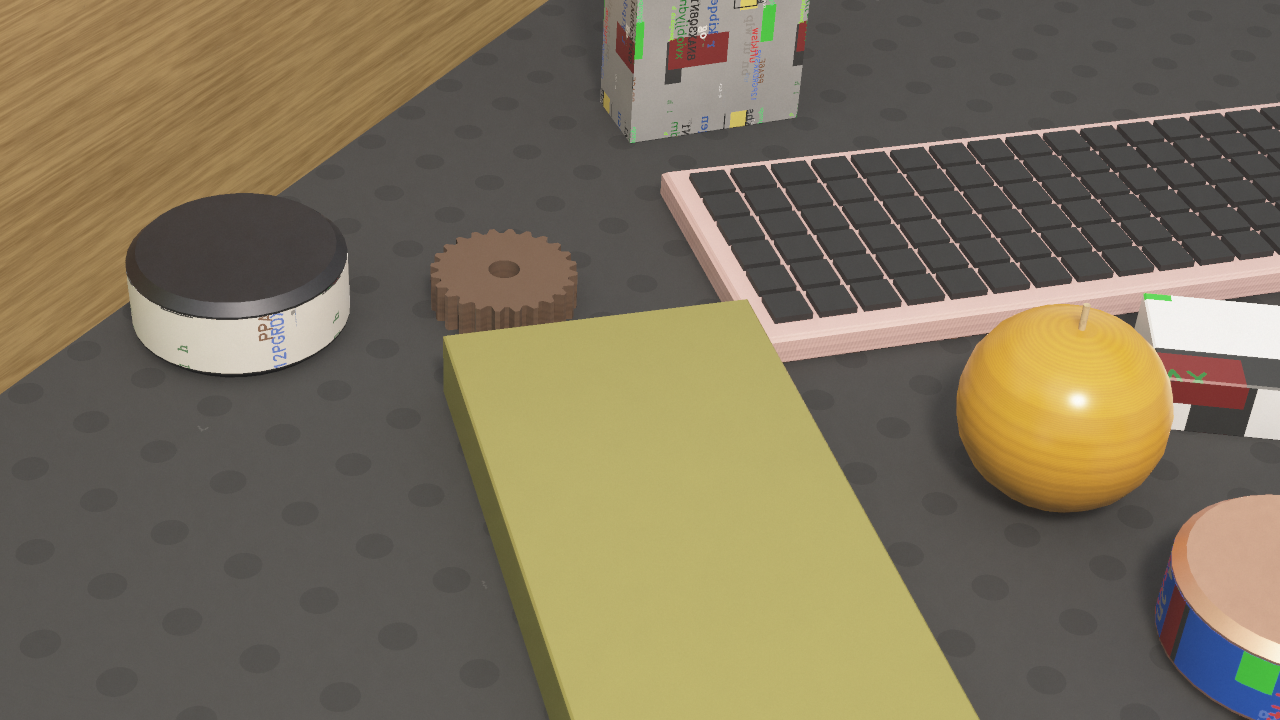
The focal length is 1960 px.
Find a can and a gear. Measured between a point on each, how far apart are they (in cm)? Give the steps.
Can: at (238, 284), depth: about 74.2 cm
Gear: at (502, 282), depth: about 78.4 cm
Difference across the image: about 9.7 cm
Depth difference = 78.4 - 74.2 = 4.2 cm
Distance = sqrt(difference across the image^2 + depth difference^2) = sqrt(9.7^2 + 4.2^2) = 10.6 cm
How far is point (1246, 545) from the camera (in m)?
0.651
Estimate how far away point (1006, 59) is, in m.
0.994
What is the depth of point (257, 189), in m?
1.273
